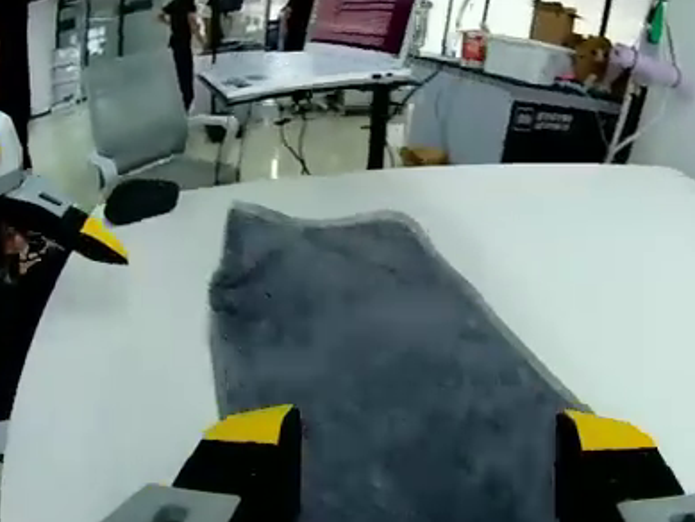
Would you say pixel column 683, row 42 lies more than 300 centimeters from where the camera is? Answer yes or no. No.
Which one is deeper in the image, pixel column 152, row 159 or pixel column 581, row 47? Pixel column 581, row 47 is the more distant one.
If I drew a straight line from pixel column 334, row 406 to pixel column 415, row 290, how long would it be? 10 centimeters or so.
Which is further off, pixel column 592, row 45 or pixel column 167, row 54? Pixel column 592, row 45, by depth.
